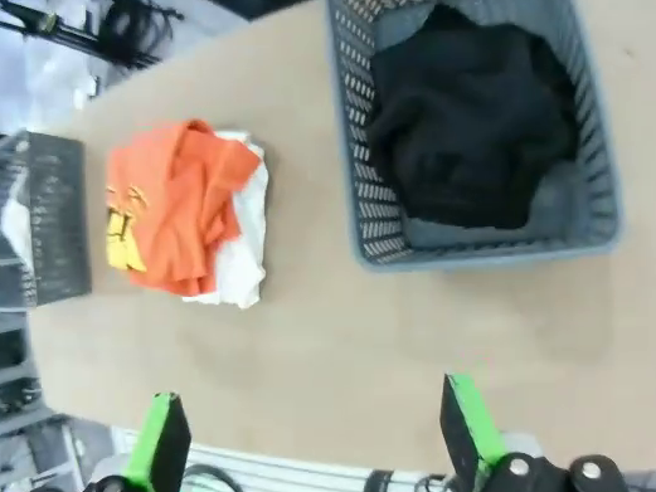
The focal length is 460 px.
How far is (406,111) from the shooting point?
1.145 ft

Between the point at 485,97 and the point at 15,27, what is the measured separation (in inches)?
64.02

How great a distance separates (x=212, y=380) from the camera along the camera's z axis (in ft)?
2.04

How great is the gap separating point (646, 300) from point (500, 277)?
0.16 m

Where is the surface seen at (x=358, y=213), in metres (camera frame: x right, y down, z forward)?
(0.026, -0.028, 0.389)

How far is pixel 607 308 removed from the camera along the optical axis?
0.40 metres

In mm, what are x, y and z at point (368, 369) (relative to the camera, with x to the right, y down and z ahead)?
(47, 143, 519)

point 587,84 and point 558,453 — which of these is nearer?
point 587,84

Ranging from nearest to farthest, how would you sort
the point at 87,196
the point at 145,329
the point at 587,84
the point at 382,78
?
the point at 587,84 < the point at 382,78 < the point at 145,329 < the point at 87,196

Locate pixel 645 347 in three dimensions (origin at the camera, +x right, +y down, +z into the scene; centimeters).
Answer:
(32.7, 9.9, 38.3)

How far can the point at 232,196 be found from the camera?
0.53m

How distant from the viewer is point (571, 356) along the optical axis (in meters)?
0.42

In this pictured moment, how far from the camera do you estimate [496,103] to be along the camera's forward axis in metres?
0.32

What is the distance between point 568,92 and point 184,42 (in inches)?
69.15

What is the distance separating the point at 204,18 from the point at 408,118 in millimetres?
1689

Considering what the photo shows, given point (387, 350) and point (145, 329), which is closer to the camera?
point (387, 350)

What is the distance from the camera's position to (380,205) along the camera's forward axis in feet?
1.44

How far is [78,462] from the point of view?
7.300 feet

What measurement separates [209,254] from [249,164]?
11.6cm

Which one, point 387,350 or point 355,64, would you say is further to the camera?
point 387,350

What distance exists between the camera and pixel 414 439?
498 mm

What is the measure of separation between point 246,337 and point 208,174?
22.1 cm

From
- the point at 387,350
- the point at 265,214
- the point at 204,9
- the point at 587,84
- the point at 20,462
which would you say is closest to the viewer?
the point at 587,84
